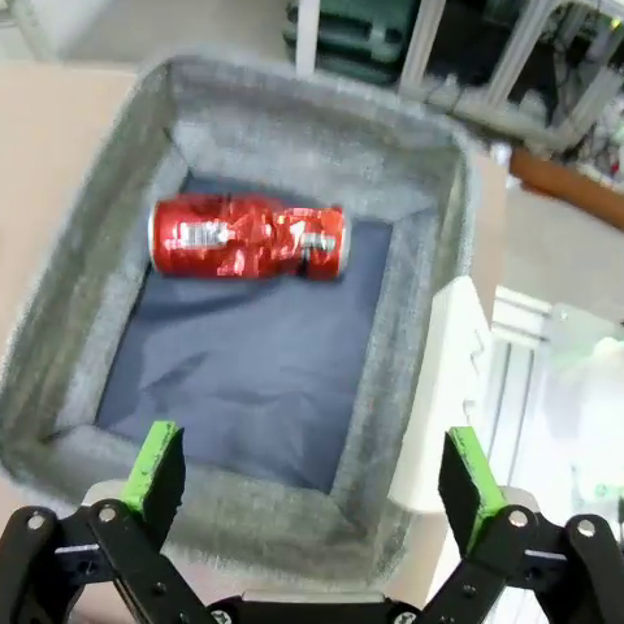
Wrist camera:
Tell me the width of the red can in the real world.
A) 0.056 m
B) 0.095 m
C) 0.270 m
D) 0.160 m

A)

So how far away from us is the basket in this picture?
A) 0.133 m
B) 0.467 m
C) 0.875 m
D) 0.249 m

D)

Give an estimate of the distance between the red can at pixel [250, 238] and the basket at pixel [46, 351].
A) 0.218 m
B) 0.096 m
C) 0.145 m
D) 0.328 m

C)

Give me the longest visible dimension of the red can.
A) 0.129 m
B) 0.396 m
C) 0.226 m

A)

